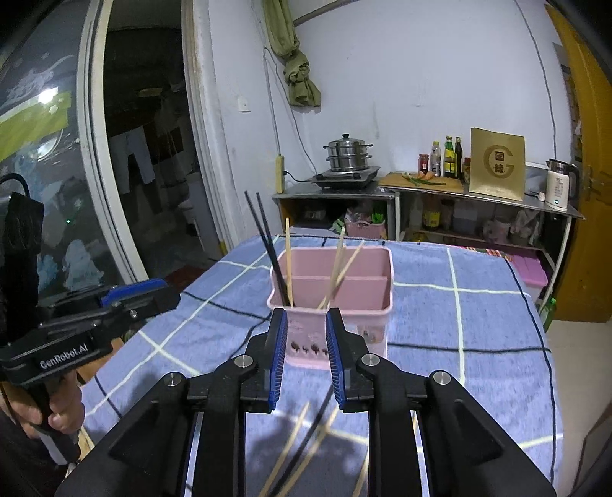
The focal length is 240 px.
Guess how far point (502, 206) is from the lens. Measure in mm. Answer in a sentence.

Measured from the camera, point (502, 206) is 1049 mm away.

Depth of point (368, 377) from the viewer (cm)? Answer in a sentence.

In camera coordinates, point (368, 377) has a depth of 7.2 cm.

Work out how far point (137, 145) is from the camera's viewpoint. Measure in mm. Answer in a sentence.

In camera coordinates, point (137, 145) has a depth of 1906 mm.

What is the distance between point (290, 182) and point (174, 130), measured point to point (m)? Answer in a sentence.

The distance from point (290, 182) to point (174, 130) is 2.080 m.

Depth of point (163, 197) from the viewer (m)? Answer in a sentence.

In this image, the depth of point (163, 197) is roughly 2.966 m.

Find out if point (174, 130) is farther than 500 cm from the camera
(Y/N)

N.

